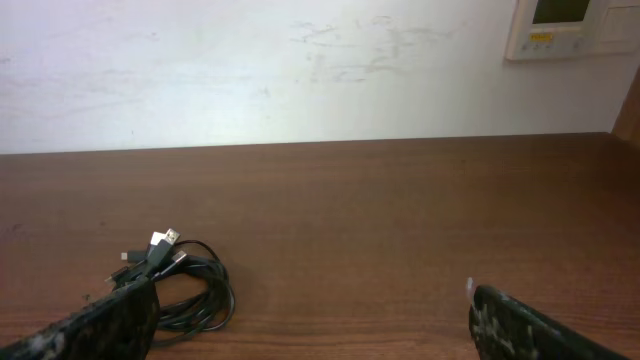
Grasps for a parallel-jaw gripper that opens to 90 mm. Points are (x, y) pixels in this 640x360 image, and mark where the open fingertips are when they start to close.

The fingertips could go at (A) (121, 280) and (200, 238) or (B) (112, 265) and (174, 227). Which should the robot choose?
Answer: A

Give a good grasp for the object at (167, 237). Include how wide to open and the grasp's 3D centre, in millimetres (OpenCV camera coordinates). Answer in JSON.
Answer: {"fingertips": [[141, 253], [186, 281]], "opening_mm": 74, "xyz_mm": [-154, 87, 321]}

